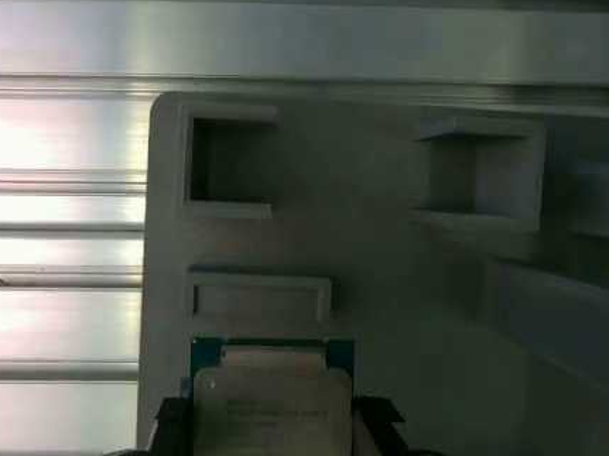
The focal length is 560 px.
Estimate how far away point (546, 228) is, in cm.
23.2
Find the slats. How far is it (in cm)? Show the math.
Pixel: (14, 140)
Edge pixels: (26, 170), (27, 99)
Apparent size = sqrt((27 - 26)^2 + (170 - 99)^2) = 71 px
Physical size: about 2.9 cm
Distance = focal length * physical size / apparent size = 560 * 2.9 / 71 = 22.9 cm
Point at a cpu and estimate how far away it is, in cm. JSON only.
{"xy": [270, 436], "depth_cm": 15.0}
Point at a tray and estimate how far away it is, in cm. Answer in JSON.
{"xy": [380, 254], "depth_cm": 23.0}
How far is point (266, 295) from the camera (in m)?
0.219
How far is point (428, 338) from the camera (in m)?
0.233
